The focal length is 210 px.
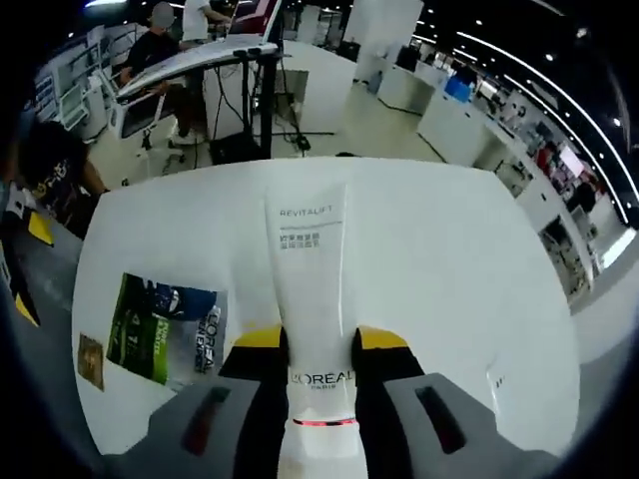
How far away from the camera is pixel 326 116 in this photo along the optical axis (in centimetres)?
169.6

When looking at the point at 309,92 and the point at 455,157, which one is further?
the point at 455,157

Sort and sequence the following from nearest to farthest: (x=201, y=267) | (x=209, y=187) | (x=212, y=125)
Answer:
1. (x=201, y=267)
2. (x=209, y=187)
3. (x=212, y=125)

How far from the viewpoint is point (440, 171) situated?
0.45 meters

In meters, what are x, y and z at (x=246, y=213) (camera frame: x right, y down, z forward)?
(-0.100, -0.030, 0.269)

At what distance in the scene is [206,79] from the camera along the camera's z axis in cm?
104.4

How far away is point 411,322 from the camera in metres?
0.22

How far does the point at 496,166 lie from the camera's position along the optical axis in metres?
2.22

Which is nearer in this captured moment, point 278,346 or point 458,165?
point 278,346

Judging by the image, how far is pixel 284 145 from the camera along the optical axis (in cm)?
164.0

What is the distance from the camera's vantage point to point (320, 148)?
1702 millimetres

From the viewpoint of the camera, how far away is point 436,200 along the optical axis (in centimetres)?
37.0

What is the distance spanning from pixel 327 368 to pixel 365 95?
390.0 centimetres

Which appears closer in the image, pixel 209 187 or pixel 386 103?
pixel 209 187

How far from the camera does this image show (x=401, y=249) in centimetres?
28.2

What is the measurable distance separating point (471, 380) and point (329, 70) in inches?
74.22

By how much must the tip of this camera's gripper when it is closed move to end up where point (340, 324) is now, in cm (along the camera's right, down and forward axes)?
(-0.1, -1.0, -2.7)

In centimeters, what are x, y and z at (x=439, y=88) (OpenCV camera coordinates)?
(146.6, -182.1, 182.6)

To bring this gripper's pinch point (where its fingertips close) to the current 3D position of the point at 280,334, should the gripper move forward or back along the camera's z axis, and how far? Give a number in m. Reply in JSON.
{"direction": "back", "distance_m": 0.032}

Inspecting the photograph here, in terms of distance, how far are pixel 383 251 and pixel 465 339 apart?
7.03 inches

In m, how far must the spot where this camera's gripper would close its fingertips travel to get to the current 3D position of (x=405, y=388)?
0.08

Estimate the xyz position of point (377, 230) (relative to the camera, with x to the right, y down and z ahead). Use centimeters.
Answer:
(8.1, -0.8, 29.4)

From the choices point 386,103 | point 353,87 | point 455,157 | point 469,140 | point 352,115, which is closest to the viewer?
point 469,140

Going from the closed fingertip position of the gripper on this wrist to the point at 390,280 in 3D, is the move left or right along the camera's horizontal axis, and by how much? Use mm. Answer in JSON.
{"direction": "right", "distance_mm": 76}

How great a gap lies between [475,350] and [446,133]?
100.34 inches

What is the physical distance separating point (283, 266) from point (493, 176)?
836 mm

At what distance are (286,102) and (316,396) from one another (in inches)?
83.68
